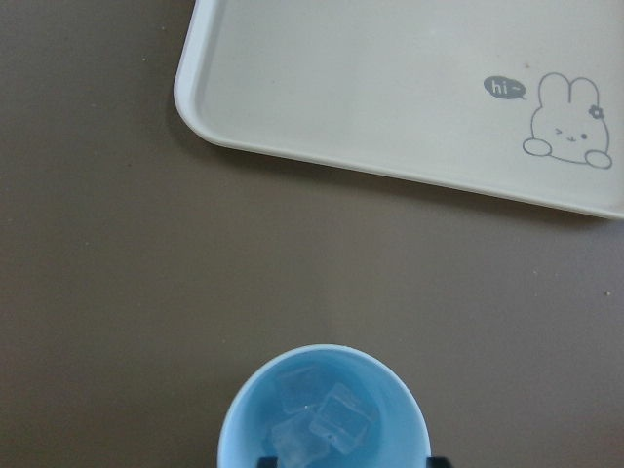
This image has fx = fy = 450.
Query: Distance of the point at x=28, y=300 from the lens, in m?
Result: roughly 0.241 meters
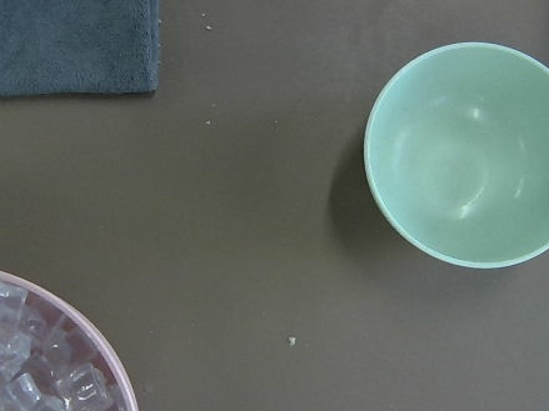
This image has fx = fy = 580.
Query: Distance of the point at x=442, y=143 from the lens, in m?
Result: roughly 0.386 meters
